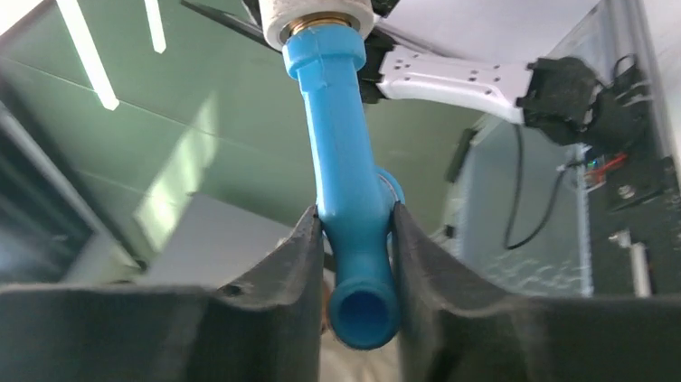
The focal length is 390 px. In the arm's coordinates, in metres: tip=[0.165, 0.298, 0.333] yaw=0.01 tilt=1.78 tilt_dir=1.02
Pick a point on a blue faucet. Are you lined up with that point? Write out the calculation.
Blue faucet: pixel (339, 157)
Going straight down, the gripper lands: right of the picture
Offset right in the picture ≈ 0.022 m (measured parallel to the ground, though from here the point appears left of the landing spot)
Offset up in the picture ≈ -0.019 m
Picture right, in the arm's axes = (cos(yaw), sin(yaw)) = (cos(0.01), sin(0.01)) = (1.000, 0.010)
Picture up, in the arm's axes = (-sin(yaw), cos(yaw)) = (-0.010, 1.000)
Move = offset right * picture right + offset up * picture up = 0.022 * (1.000, 0.010) + (-0.019) * (-0.010, 1.000) = (0.022, -0.019) m
New position = tip + move = (0.165, 0.298) + (0.022, -0.019) = (0.187, 0.279) m
Distance to move = sqrt(0.022^2 + (-0.019)^2) = 0.029 m
Lined up (within 0.02 m)? 0.029 >= 0.02, so no
